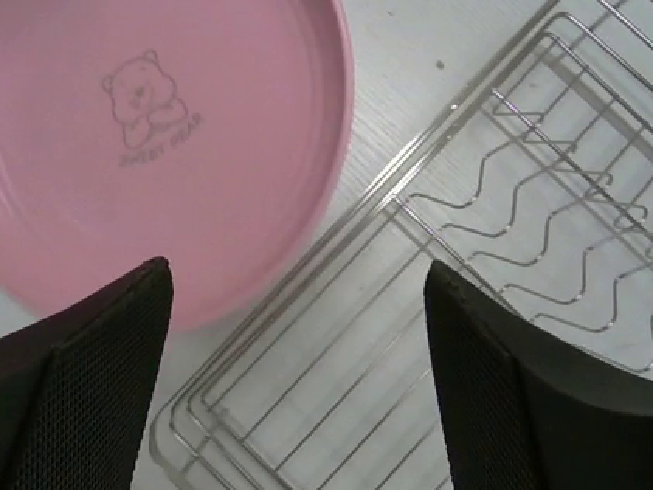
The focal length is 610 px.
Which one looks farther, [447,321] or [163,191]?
[163,191]

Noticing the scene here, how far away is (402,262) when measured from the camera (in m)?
0.448

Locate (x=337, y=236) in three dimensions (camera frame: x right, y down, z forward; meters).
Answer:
(0.008, -0.007, 0.448)

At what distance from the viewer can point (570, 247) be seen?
451 mm

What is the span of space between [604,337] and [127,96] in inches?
14.56

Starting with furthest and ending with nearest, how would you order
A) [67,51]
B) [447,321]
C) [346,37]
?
[67,51], [346,37], [447,321]

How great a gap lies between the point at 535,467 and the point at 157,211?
21.7cm

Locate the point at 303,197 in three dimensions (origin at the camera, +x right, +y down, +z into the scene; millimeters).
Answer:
(-9, -19, 242)

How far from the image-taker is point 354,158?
45.1cm

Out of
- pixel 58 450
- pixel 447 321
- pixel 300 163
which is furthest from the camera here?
pixel 300 163

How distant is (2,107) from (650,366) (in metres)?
0.449

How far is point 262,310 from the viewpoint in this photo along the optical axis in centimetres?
44.4

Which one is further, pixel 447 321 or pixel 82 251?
pixel 82 251

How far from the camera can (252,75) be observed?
24.7cm

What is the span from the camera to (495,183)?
452 mm

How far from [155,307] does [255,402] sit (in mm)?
321

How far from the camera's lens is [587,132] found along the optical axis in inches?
17.94

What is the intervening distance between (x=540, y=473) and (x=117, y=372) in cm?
7.4

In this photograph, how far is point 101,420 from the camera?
104mm

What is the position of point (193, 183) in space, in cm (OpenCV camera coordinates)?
(-5.7, -2.6, 25.9)

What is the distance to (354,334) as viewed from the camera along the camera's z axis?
1.458 ft

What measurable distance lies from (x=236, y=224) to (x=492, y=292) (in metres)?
0.250

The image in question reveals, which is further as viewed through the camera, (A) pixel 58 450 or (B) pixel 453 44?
(B) pixel 453 44
